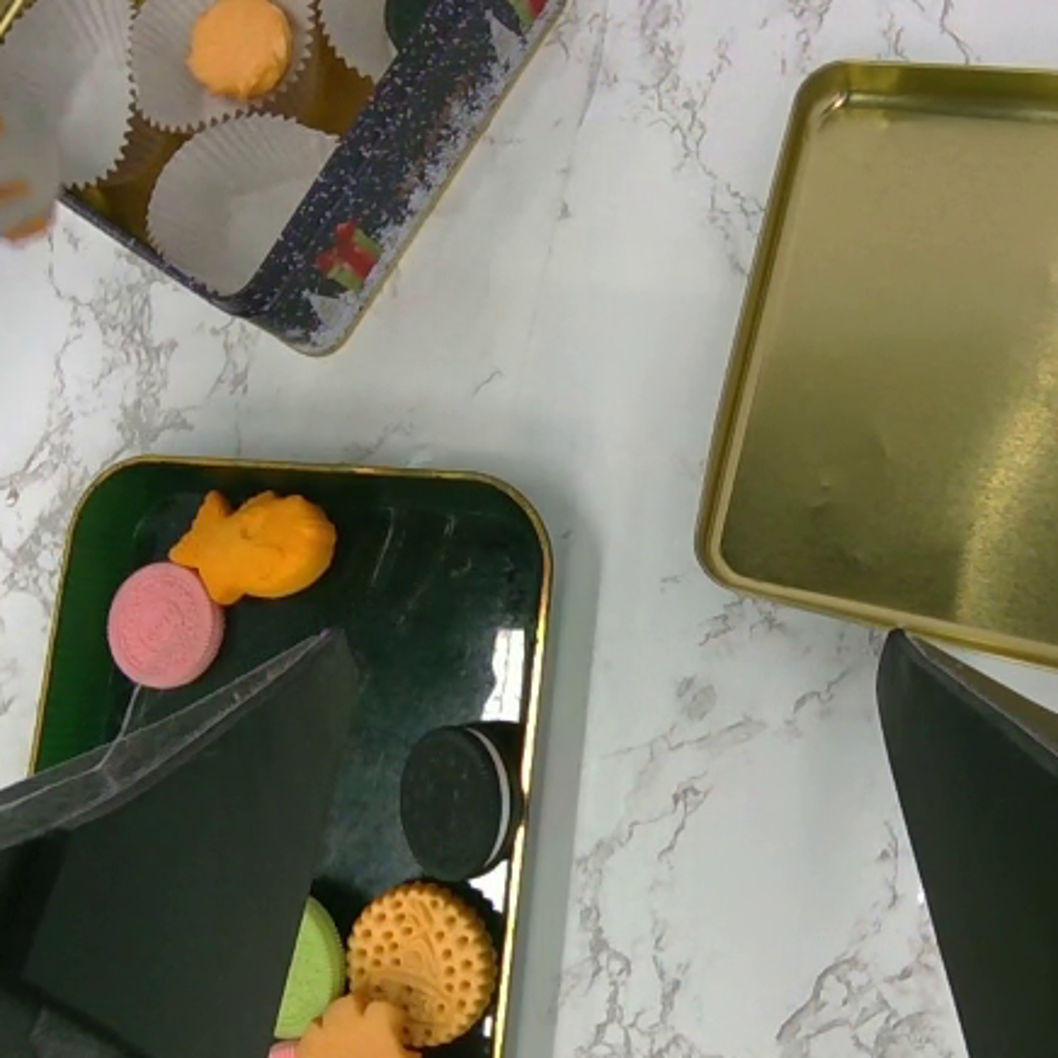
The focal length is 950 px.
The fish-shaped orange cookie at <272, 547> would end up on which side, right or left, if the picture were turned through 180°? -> right
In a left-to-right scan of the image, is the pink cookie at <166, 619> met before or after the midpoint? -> before
